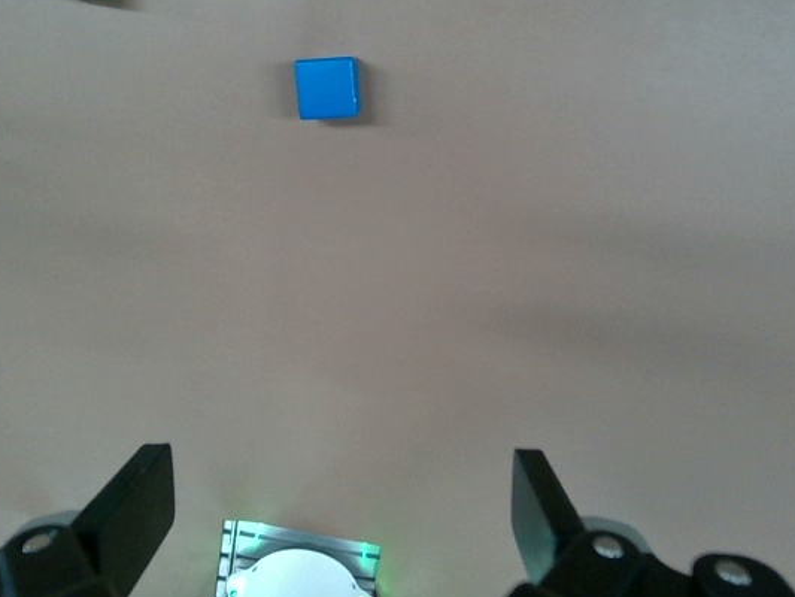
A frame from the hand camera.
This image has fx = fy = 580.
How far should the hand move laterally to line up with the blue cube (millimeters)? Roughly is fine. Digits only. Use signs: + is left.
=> 37
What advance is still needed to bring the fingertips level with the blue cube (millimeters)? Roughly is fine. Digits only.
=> 349
